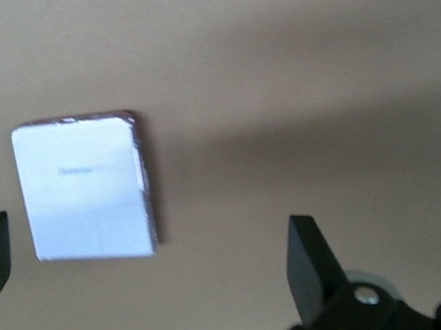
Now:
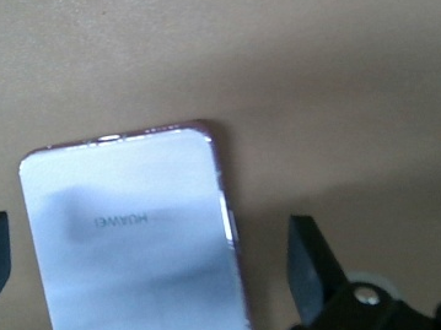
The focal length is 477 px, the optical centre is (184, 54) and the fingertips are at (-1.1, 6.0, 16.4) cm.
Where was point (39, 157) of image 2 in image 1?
[24, 130]
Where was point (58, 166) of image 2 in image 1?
[36, 136]
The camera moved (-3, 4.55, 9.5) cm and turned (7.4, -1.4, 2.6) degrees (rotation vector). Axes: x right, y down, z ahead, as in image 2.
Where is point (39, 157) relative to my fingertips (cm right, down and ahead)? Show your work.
Same point in image 1: (24, 130)
Lens distortion: small
Corrected for the turn = (24, 130) rotated by (-7.4, 1.4, -2.6) degrees = (37, 201)
Disparity in y = 201 - 157 = 44 px
Pixels from centre = 201 - 54 = 147 px
Depth = (focal length * move down - pixels from centre * move ahead) / disparity = (477 * 4.55 - 147 * 9.5) / 44 = (2170.35 - 1396.5) / 44 = 773.85 / 44 = 17.6 cm
Right of the camera = (x - centre x) * depth / focal length = (39 - 184) * 17.6 / 477 = -5.4 cm
Down from the camera = (y - centre y) * depth / focal length = (157 - 54) * 17.6 / 477 = 3.8 cm
From the fingertips = (right, down, depth) - fingertips = (-5.4, 3.8, 17.6) - (-1.1, 6.0, 16.4) = (-4.3, -2.2, 1.2) cm
Would closing now pinch that exact spot? no
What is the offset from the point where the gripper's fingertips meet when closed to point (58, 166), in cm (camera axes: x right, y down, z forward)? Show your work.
Same point in image 1: (36, 136)
Lens distortion: small
Corrected for the turn = (36, 136) rotated by (-7.4, 1.4, -2.6) degrees = (50, 207)
Disparity in y = 207 - 166 = 41 px
Pixels from centre = 207 - 54 = 153 px
Depth = (focal length * move down - pixels from centre * move ahead) / disparity = (477 * 4.55 - 153 * 9.5) / 41 = (2170.35 - 1453.5) / 41 = 716.85 / 41 = 17.5 cm
Right of the camera = (x - centre x) * depth / focal length = (58 - 184) * 17.5 / 477 = -4.6 cm
Down from the camera = (y - centre y) * depth / focal length = (166 - 54) * 17.5 / 477 = 4.1 cm
From the fingertips = (right, down, depth) - fingertips = (-4.6, 4.1, 17.5) - (-1.1, 6.0, 16.4) = (-3.5, -1.9, 1.1) cm
Would closing now pinch that exact spot? maybe
